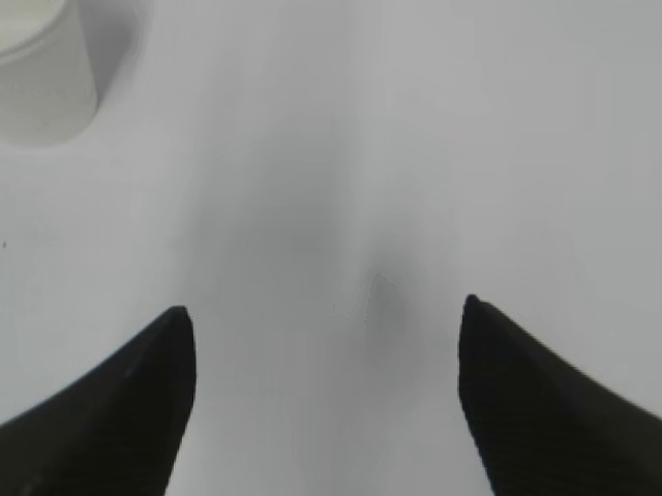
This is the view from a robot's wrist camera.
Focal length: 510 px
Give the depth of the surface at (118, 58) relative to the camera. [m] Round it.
Approximately 0.27 m.

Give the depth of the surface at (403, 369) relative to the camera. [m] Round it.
Approximately 0.25 m.

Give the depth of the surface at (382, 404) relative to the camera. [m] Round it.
Approximately 0.24 m.

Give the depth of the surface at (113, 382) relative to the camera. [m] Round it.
Approximately 0.08 m.

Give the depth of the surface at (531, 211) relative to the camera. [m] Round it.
Approximately 0.29 m.

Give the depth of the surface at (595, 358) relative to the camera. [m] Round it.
Approximately 0.27 m.

